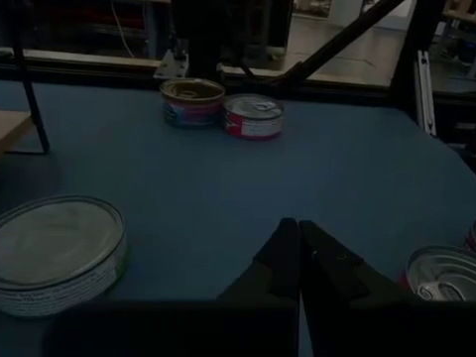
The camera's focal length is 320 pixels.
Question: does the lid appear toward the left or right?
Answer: right

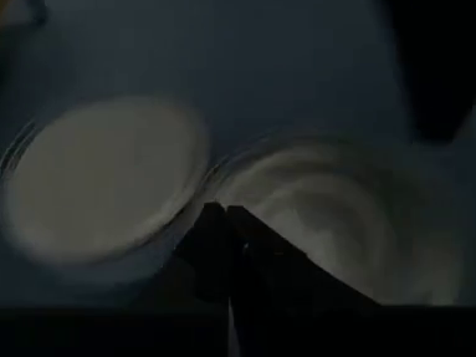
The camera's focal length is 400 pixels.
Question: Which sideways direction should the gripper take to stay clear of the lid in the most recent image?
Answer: right

